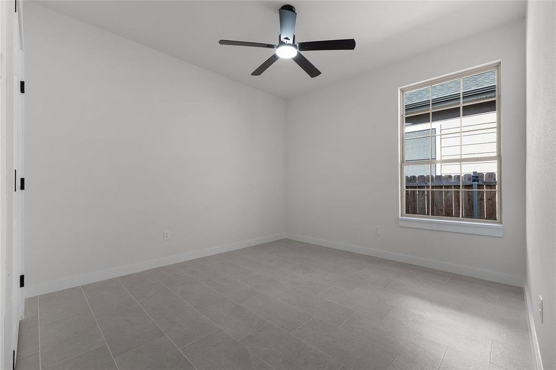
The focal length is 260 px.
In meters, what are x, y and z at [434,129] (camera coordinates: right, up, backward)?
(2.20, 0.78, -3.58)

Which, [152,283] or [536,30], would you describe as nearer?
[536,30]

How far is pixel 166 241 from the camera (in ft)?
11.6

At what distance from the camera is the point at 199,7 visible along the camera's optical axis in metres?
2.61

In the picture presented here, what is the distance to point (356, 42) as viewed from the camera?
3.22 m

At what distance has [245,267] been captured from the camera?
344 cm

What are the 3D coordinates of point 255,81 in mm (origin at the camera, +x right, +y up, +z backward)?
(-391, 1820, -4492)

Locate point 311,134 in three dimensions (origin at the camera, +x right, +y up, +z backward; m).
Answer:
(0.64, 0.97, -4.91)

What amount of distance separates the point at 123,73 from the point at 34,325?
2.75 metres

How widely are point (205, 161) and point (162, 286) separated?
6.35ft

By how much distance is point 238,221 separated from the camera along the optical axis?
448cm

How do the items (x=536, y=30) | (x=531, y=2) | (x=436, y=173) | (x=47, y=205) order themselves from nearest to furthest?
(x=536, y=30) → (x=531, y=2) → (x=47, y=205) → (x=436, y=173)

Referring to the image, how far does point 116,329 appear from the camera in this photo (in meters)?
1.95

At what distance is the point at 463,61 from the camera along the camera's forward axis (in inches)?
124

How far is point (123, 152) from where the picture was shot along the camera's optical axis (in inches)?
124

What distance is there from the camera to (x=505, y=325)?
200 cm

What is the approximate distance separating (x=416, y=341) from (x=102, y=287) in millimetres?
3030

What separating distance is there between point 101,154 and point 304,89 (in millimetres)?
3460

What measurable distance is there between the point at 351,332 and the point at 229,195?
2953mm

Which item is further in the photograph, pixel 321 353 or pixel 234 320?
pixel 234 320

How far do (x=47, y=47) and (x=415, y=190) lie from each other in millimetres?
4809

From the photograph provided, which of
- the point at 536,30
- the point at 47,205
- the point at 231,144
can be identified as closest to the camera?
the point at 536,30

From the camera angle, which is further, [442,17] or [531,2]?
[442,17]
